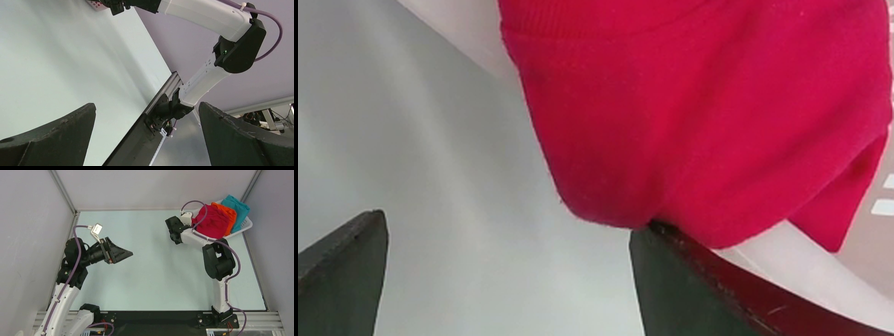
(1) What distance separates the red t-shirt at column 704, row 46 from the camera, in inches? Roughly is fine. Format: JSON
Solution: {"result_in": 5}
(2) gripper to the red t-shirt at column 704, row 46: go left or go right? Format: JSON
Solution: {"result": "right"}
